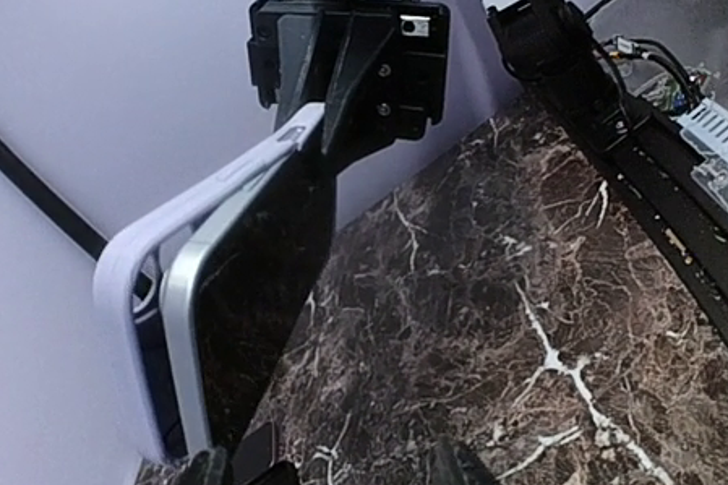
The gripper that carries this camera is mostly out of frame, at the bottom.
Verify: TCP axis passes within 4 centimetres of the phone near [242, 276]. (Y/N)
Y
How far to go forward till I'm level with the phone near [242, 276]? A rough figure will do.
6 centimetres
